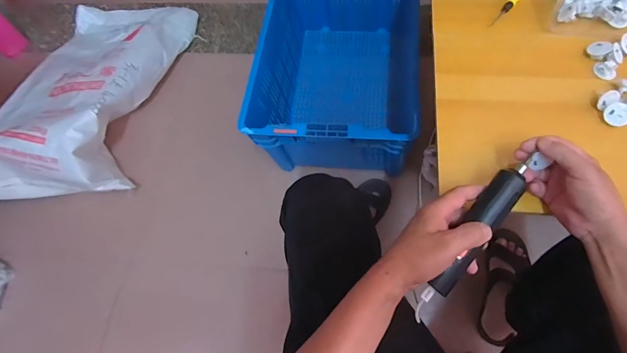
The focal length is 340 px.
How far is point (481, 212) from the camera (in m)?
0.382
